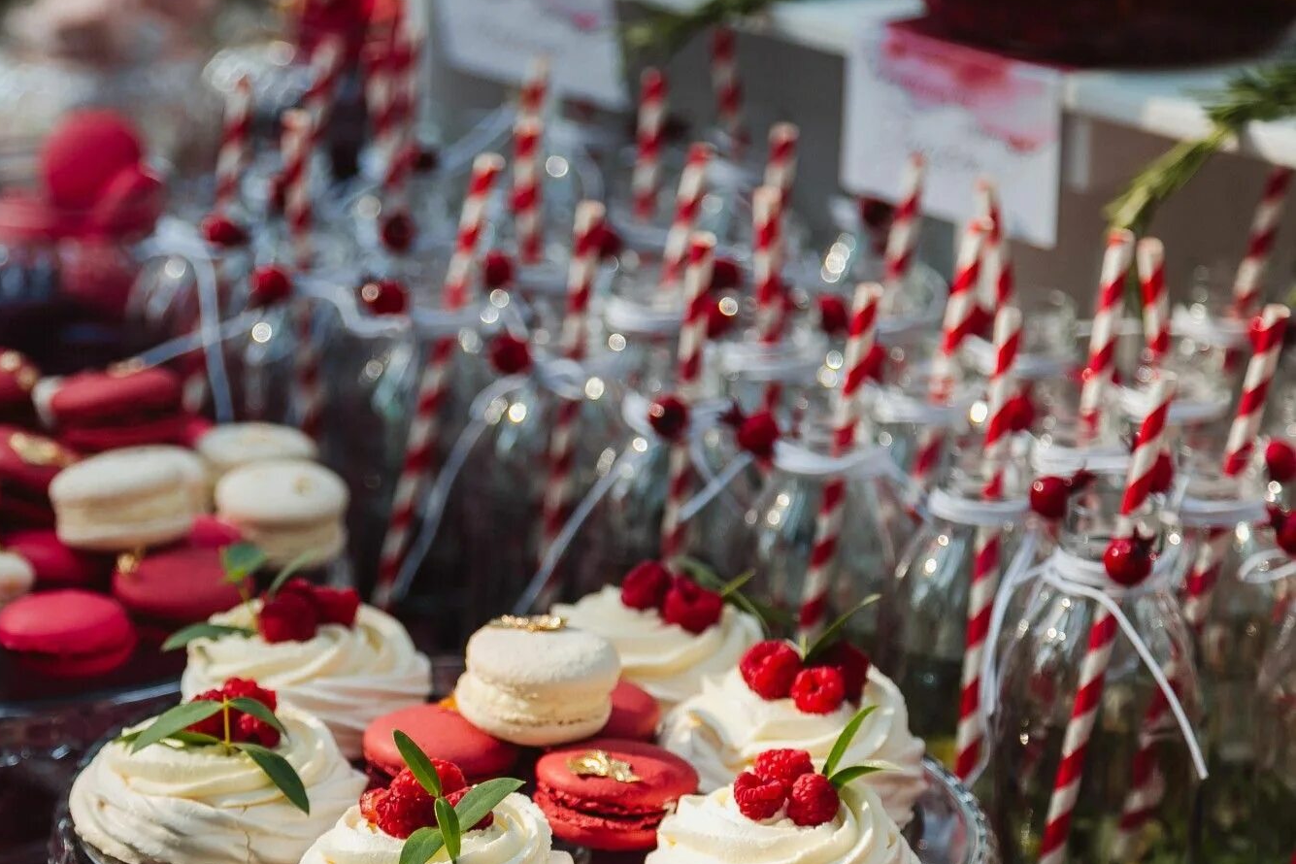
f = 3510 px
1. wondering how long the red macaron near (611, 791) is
It's 0.044 m long.
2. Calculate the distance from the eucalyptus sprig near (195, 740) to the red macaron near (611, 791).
roughly 0.116 m
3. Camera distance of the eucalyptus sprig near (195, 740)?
About 0.975 m from the camera.
